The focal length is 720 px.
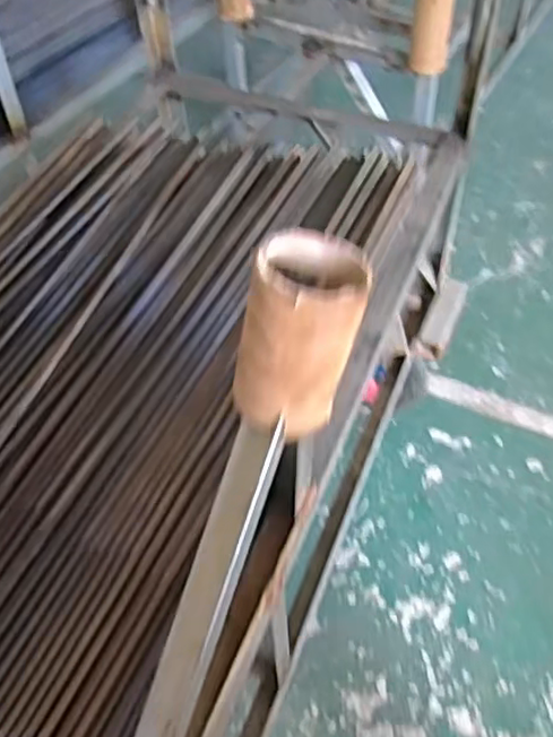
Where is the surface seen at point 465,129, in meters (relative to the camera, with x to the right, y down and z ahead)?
(0.323, -0.409, 1.241)

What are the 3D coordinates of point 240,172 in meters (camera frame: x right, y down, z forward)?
(-0.052, -0.282, 1.046)

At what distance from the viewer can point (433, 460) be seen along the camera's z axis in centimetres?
183.2

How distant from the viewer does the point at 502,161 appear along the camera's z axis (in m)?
2.539

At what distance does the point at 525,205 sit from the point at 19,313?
1961 mm

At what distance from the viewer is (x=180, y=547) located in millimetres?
672

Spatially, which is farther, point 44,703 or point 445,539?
point 445,539

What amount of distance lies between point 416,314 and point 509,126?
4.588 ft

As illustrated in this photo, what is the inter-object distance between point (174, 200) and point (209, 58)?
1.322 m

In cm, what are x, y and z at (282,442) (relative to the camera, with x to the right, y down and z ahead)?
(0.5, 6.0, 58.8)

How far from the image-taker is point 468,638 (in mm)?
1549

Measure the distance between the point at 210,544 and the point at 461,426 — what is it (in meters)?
1.395

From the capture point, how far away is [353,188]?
97.6 centimetres

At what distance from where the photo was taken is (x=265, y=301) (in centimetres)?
51.0

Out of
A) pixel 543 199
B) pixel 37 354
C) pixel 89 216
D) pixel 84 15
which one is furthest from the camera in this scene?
pixel 543 199

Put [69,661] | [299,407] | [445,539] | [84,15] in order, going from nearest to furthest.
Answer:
[299,407] → [69,661] → [445,539] → [84,15]

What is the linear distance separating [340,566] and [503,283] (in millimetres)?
1059

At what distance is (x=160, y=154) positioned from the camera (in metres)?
1.129

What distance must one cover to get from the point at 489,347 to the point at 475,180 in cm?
73.6

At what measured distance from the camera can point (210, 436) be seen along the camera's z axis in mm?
740

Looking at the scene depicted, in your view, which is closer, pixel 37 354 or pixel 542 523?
pixel 37 354

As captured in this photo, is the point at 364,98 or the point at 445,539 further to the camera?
the point at 364,98

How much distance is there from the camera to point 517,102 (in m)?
2.593
